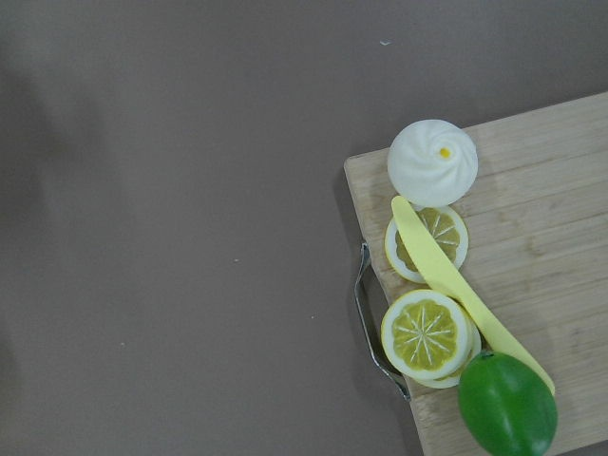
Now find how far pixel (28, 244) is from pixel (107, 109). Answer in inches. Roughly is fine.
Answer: It's about 5 in.
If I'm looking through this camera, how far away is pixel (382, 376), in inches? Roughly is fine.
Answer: Looks like 13 in.
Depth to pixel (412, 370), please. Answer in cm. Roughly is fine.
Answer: 29 cm or so.
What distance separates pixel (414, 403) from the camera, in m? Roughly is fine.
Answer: Somewhere near 0.31 m.
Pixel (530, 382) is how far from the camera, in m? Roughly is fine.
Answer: About 0.27 m from the camera.
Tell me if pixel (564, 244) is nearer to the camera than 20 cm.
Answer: no
